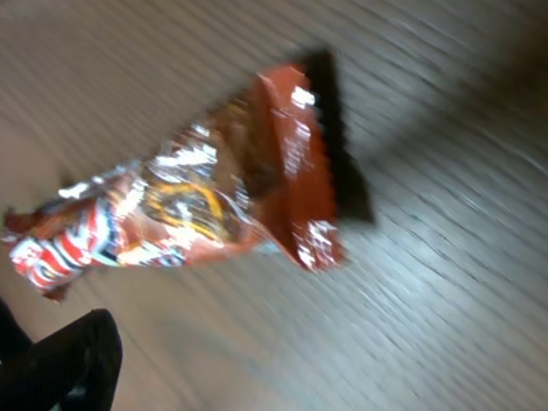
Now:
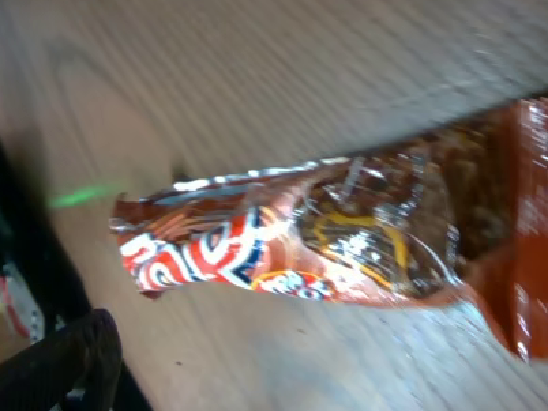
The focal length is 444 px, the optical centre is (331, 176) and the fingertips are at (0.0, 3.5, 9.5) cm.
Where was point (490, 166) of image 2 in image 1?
[254, 126]
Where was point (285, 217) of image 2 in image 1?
[125, 195]
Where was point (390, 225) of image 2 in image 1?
[203, 186]
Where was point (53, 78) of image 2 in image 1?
out of view
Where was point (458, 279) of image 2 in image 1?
[250, 218]
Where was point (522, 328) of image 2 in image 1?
[304, 249]
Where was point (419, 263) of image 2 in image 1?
[227, 212]
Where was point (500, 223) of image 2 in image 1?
[270, 168]
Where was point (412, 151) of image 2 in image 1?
[203, 125]
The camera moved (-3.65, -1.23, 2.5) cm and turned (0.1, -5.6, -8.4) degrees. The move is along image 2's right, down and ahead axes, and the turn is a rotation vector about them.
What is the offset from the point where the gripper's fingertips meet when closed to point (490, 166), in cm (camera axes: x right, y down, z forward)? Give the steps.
Match in image 1: (254, 126)
Lens distortion: small
Without the rotation = (254, 126) rotated by (-0.1, 5.6, 8.4) degrees = (306, 120)
Disparity in x = 306 - 490 = -184 px
Pixels from centre = 306 - 331 = -25 px
Depth = (focal length * move right - pixels from centre * move ahead) / disparity = (444 * (-3.65) - (-25) * 2.5) / (-184) = (-1620.6 - (-62.5)) / (-184) = -1558.1 / (-184) = 8.5 cm
Right of the camera = (x - centre x) * depth / focal length = (490 - 331) * 8.5 / 444 = 3.0 cm
Down from the camera = (y - centre y) * depth / focal length = (166 - 176) * 8.5 / 444 = -0.2 cm
Offset = (right, down, depth) - fingertips = (3.0, -0.2, 8.5) - (0.0, 3.5, 9.5) = (3.0, -3.7, -1.0) cm
Is that point where the fingertips would close? no
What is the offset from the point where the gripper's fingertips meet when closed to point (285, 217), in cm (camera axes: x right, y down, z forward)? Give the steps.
Match in image 1: (125, 195)
Lens distortion: small
Without the rotation = (125, 195) rotated by (-0.1, 5.6, 8.4) degrees = (175, 169)
Disparity in x = 175 - 285 = -110 px
Pixels from centre = 175 - 331 = -156 px
Depth = (focal length * move right - pixels from centre * move ahead) / disparity = (444 * (-3.65) - (-156) * 2.5) / (-110) = (-1620.6 - (-390)) / (-110) = -1230.6 / (-110) = 11.2 cm
Right of the camera = (x - centre x) * depth / focal length = (285 - 331) * 11.2 / 444 = -1.2 cm
Down from the camera = (y - centre y) * depth / focal length = (217 - 176) * 11.2 / 444 = 1.0 cm
Offset = (right, down, depth) - fingertips = (-1.2, 1.0, 11.2) - (0.0, 3.5, 9.5) = (-1.2, -2.5, 1.7) cm
Is that point where the fingertips would close? no
